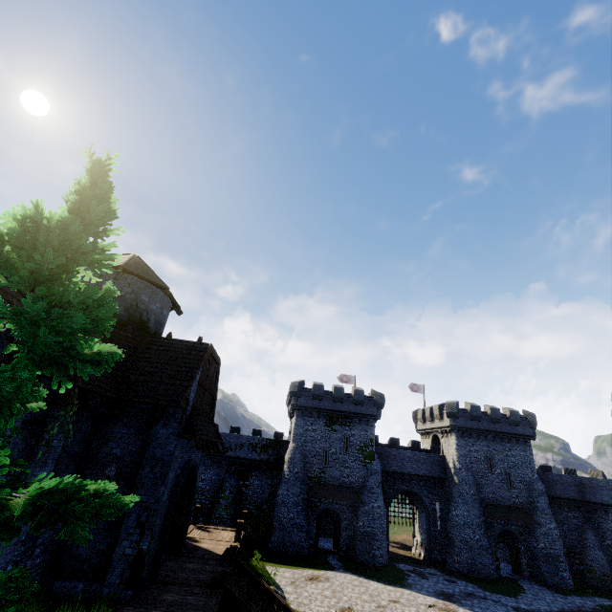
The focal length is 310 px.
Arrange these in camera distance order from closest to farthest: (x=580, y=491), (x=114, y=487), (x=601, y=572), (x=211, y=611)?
(x=114, y=487), (x=211, y=611), (x=601, y=572), (x=580, y=491)

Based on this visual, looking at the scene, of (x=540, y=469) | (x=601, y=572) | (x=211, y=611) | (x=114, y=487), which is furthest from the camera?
(x=540, y=469)

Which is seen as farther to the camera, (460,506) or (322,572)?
(460,506)

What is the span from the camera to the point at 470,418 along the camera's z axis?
37875 mm

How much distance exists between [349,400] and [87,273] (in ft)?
117

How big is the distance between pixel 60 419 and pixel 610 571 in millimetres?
52949

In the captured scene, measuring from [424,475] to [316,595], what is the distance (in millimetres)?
21632

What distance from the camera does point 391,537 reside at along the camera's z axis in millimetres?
46500

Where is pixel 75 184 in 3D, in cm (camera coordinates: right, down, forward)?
(-431, -228, 571)

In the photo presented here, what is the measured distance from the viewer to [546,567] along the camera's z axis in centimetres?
3203

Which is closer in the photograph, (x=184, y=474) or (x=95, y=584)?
(x=95, y=584)

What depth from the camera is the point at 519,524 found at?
34250 mm

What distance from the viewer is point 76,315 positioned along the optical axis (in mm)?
3980

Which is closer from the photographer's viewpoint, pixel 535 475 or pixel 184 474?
pixel 184 474

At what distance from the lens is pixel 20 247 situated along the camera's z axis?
14.1 feet

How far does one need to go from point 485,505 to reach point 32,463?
42.2 meters

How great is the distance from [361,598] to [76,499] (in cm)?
2689

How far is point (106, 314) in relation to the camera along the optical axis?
14.1 ft

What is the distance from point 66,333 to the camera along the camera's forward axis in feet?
13.9

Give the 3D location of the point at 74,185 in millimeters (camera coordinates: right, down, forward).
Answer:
(-4280, -2215, 5648)

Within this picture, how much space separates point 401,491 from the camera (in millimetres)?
37188

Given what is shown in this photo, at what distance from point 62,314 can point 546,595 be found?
4402 centimetres

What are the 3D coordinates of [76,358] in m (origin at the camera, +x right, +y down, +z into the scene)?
(-3.73, 0.84, 4.96)
